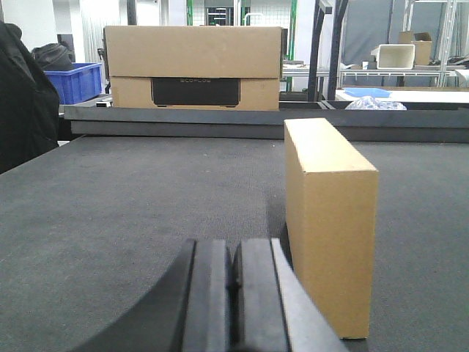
(1) How wide is the package at (163, 66), so I know how far to open the claw?
Solution: 21.1 cm
(2) Need the farther of the brown carton at (331, 180) and the blue crate at (77, 84) from the camera.
Solution: the blue crate
